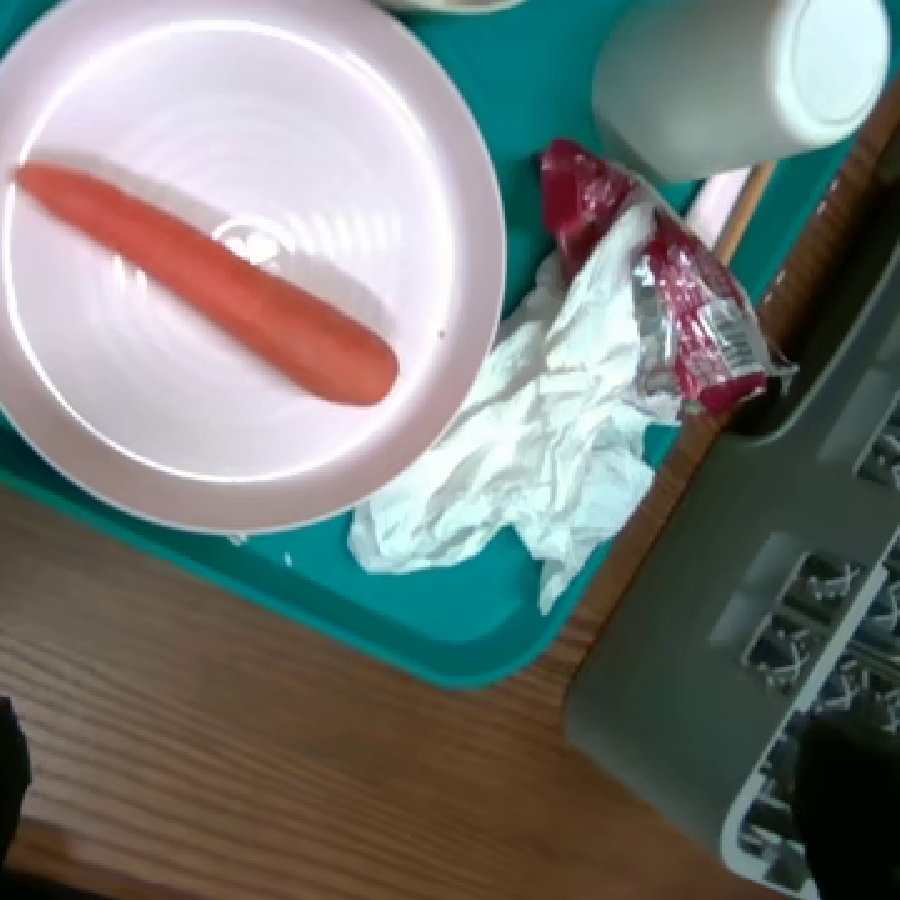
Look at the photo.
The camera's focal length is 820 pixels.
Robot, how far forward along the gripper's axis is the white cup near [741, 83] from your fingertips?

0.227 meters.

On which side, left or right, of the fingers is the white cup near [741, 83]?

Right.

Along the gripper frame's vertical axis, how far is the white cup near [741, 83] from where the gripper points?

0.064 meters up.

